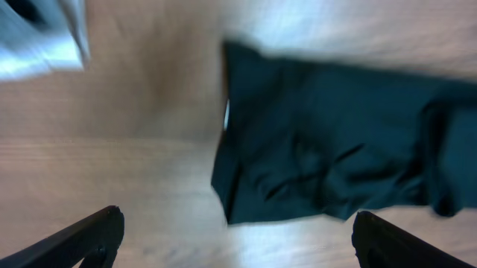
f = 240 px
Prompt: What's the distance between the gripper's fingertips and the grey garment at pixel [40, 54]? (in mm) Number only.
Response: 247

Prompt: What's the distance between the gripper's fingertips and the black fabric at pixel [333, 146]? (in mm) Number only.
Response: 216

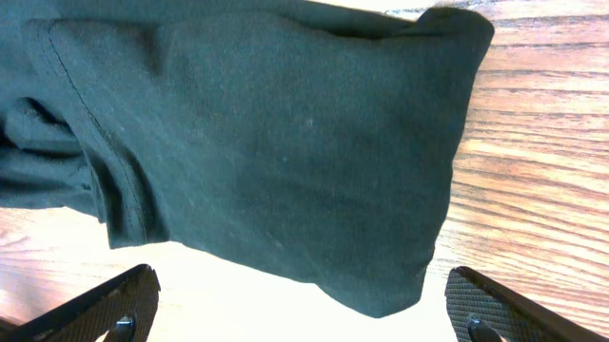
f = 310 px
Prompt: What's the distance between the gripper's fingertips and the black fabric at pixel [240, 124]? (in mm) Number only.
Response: 92

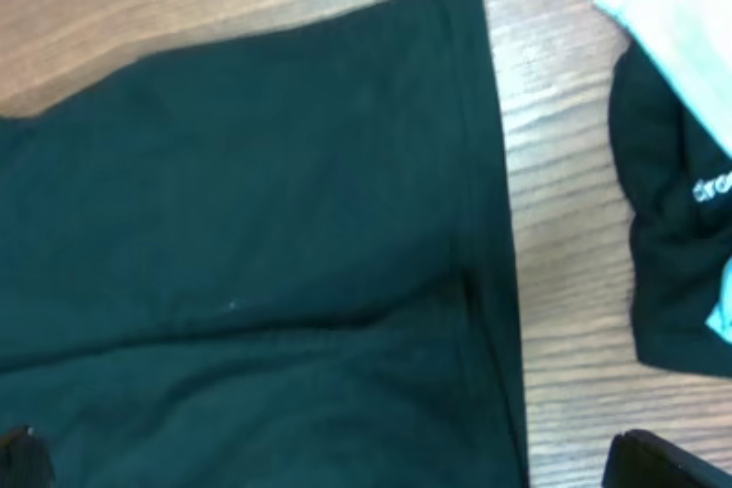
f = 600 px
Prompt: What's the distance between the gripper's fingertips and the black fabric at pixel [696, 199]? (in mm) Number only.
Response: 266

